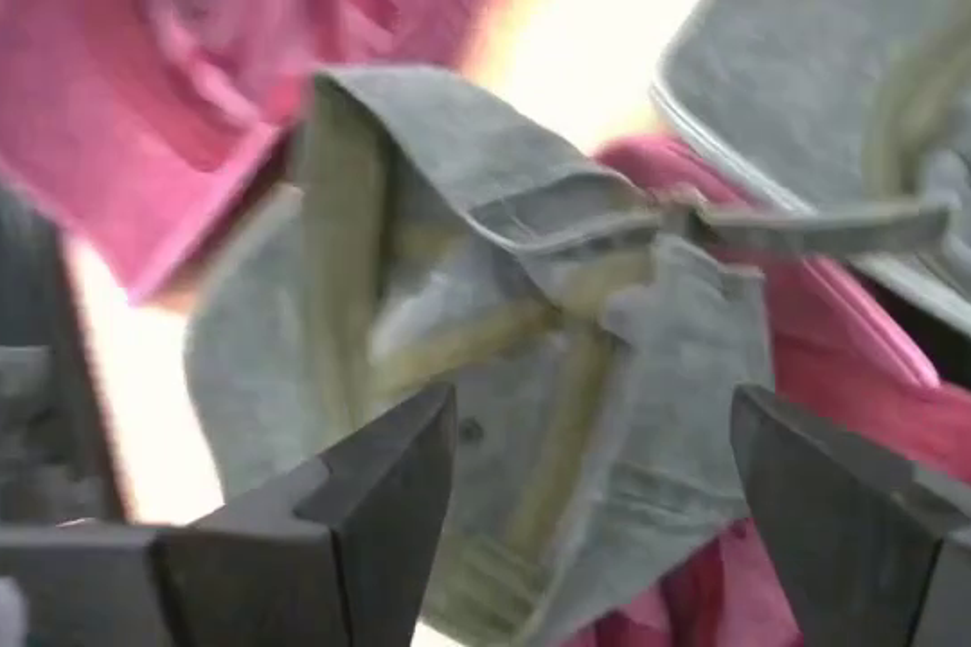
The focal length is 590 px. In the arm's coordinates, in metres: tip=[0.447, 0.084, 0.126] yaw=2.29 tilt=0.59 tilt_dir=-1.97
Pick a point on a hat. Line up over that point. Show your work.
Hat: at (135, 92)
Going straight down, the gripper lands at: (617, 418)
Error right in the picture ≈ -0.243 m
Error up in the picture ≈ 0.155 m
Picture right, in the arm's axes = (cos(yaw), sin(yaw)) = (cos(2.29), sin(2.29)) = (-0.659, 0.752)
Picture up, in the arm's axes = (-sin(yaw), cos(yaw)) = (-0.752, -0.659)
Move = error right * picture right + error up * picture up = -0.243 * (-0.659, 0.752) + 0.155 * (-0.752, -0.659) = (0.044, -0.285) m
Target = tip + move = (0.447, 0.084) + (0.044, -0.285) = (0.491, -0.201) m
Distance to move = sqrt(0.044^2 + (-0.285)^2) = 0.288 m
Lined up already (within 0.02 m)? 0.288 >= 0.02, so no
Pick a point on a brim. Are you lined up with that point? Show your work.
Brim: at (67, 144)
Going straight down, the gripper lands at: (617, 418)
Error right in the picture ≈ -0.280 m
Error up in the picture ≈ 0.132 m
Picture right, in the arm's axes = (cos(yaw), sin(yaw)) = (cos(2.29), sin(2.29)) = (-0.659, 0.752)
Picture up, in the arm's axes = (-sin(yaw), cos(yaw)) = (-0.752, -0.659)
Move = error right * picture right + error up * picture up = -0.280 * (-0.659, 0.752) + 0.132 * (-0.752, -0.659) = (0.085, -0.298) m
Target = tip + move = (0.447, 0.084) + (0.085, -0.298) = (0.532, -0.214) m
Distance to move = sqrt(0.085^2 + (-0.298)^2) = 0.310 m
Lined up (within 0.02 m)? 0.310 >= 0.02, so no
